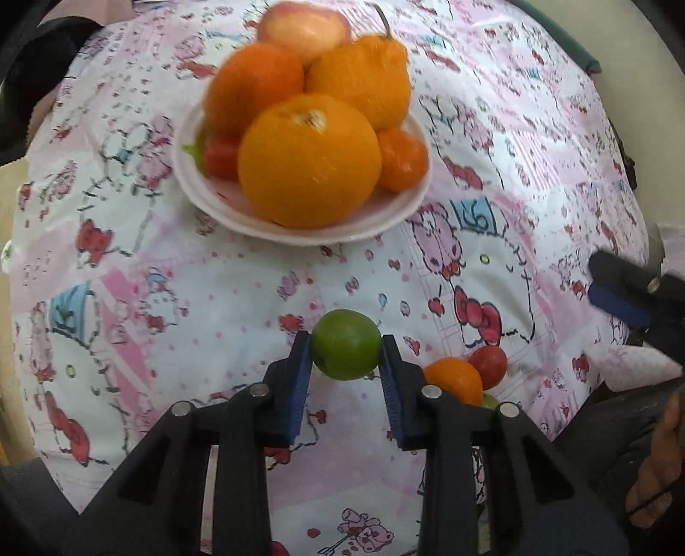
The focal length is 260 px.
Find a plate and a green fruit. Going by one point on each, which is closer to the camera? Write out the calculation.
Plate: at (222, 199), depth ≈ 14.7 cm
Green fruit: at (346, 338), depth ≈ 10.7 cm
Compare the depths: 10.7 < 14.7
Closer to the camera: green fruit
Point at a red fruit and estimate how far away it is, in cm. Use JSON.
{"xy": [488, 359], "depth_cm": 15.2}
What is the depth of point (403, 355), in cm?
16.5
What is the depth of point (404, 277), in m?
0.180
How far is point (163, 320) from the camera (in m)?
0.127
